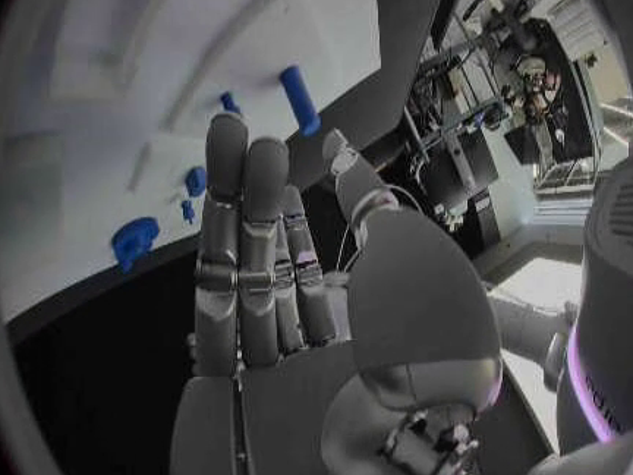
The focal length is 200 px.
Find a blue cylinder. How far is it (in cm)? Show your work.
Pixel: (290, 79)
Edges: (287, 69), (314, 133)
Span in pixels = √((314 - 287)² + (133 - 69)²) = 69 px
Physical span ≈ 4.6 cm
Distance from the camera = focal length · physical span / span in pixels = 200 · 4.6 / 69 = 13.3 cm
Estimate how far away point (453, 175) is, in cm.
112.5
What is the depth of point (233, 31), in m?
0.077
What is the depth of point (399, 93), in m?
0.331
